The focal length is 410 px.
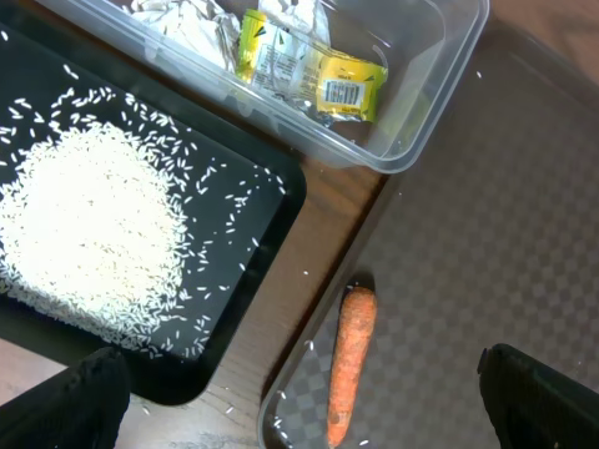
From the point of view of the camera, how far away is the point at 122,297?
11.56 inches

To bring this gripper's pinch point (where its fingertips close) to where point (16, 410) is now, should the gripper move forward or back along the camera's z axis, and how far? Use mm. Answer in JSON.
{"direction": "back", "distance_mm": 30}

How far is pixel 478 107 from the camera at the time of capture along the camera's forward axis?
344 mm

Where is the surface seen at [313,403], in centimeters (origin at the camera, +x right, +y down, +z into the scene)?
(1.2, 14.3, 32.2)

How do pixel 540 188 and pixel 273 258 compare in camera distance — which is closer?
pixel 273 258

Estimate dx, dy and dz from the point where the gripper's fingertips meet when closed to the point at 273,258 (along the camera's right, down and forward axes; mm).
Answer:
(-19, -7, 221)

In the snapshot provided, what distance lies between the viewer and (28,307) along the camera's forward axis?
0.926ft

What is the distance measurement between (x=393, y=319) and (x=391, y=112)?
165 mm

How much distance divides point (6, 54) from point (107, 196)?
0.12 meters

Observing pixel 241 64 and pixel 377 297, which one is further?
pixel 377 297

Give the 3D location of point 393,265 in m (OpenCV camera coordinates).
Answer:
(0.077, 0.033, 0.332)

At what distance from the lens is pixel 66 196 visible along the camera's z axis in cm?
28.6

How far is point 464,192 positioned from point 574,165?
0.372ft

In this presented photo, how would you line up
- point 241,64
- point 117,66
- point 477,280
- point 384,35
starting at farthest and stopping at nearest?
point 477,280
point 384,35
point 117,66
point 241,64

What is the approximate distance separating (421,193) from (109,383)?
292mm

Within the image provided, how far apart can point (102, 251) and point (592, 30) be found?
0.46 m

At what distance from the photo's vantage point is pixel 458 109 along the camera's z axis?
341 millimetres

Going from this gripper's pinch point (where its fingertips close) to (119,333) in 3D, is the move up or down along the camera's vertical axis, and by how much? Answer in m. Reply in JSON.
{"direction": "down", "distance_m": 0.046}

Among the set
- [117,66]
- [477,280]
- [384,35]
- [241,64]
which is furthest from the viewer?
[477,280]

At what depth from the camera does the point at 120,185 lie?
292mm

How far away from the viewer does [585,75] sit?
36.1cm

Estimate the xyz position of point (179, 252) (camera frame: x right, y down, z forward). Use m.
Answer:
(-0.089, 0.021, 0.301)

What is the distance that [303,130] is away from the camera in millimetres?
250

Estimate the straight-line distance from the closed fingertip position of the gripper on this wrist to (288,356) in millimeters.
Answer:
234

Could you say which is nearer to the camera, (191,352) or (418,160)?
(191,352)

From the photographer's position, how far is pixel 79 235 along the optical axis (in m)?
0.29

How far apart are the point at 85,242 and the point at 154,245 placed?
0.05 metres
